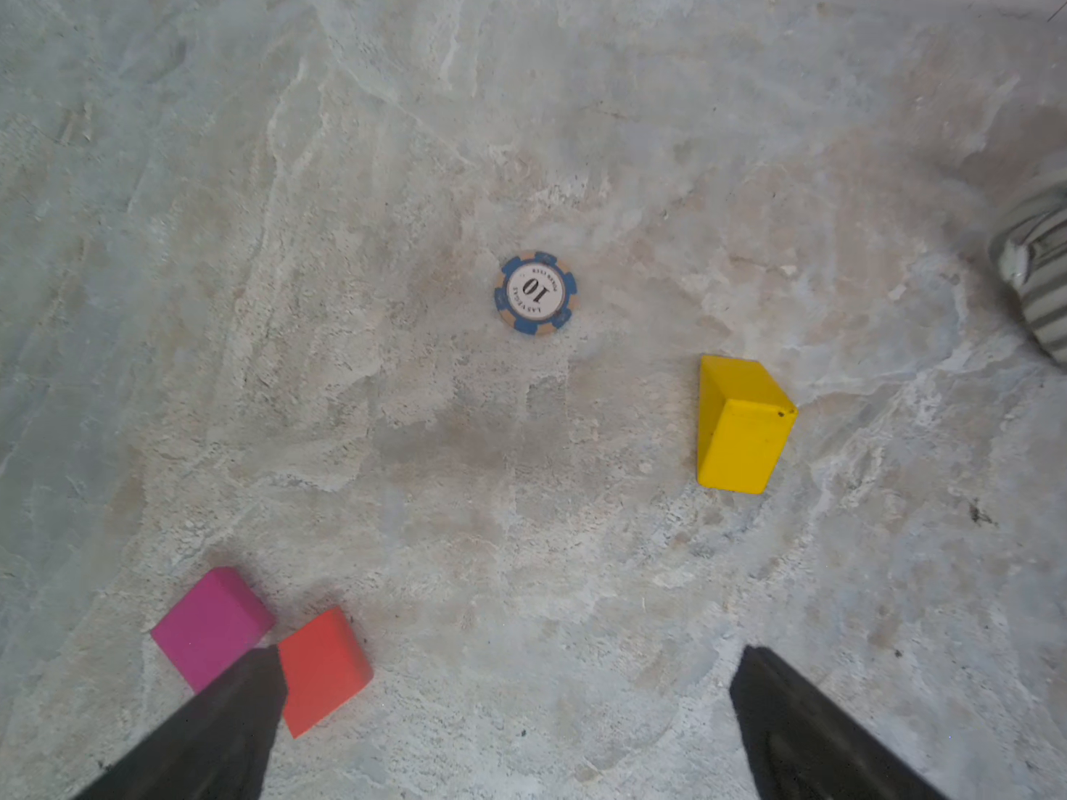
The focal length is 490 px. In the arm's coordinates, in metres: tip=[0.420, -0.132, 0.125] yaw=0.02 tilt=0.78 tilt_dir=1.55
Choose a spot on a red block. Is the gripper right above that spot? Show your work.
Red block: pixel (323, 668)
Going straight down, the gripper lands at: (492, 616)
Offset right in the image: about -0.063 m
Offset up in the image: about -0.015 m
Image right, in the arm's axes = (cos(yaw), sin(yaw)) = (cos(0.02), sin(0.02)) = (1.000, 0.020)
Image up, in the arm's axes = (-sin(yaw), cos(yaw)) = (-0.020, 1.000)
Move = offset right * image right + offset up * image up = -0.063 * (1.000, 0.020) + (-0.015) * (-0.020, 1.000) = (-0.063, -0.016) m
New position = tip + move = (0.420, -0.132) + (-0.063, -0.016) = (0.357, -0.148) m
Distance to move = sqrt((-0.063)^2 + (-0.016)^2) = 0.065 m
Lined up (within 0.02 m)? 0.065 >= 0.02, so no
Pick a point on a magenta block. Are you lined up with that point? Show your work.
Magenta block: pixel (210, 627)
Going straight down, the gripper lands at: (492, 616)
Offset right in the image: about -0.107 m
Offset up in the image: about -0.001 m
Image right, in the arm's axes = (cos(yaw), sin(yaw)) = (cos(0.02), sin(0.02)) = (1.000, 0.020)
Image up, in the arm's axes = (-sin(yaw), cos(yaw)) = (-0.020, 1.000)
Move = offset right * image right + offset up * image up = -0.107 * (1.000, 0.020) + (-0.001) * (-0.020, 1.000) = (-0.107, -0.003) m
New position = tip + move = (0.420, -0.132) + (-0.107, -0.003) = (0.313, -0.135) m
Distance to move = sqrt((-0.107)^2 + (-0.003)^2) = 0.107 m
Lined up (within 0.02 m)? 0.107 >= 0.02, so no
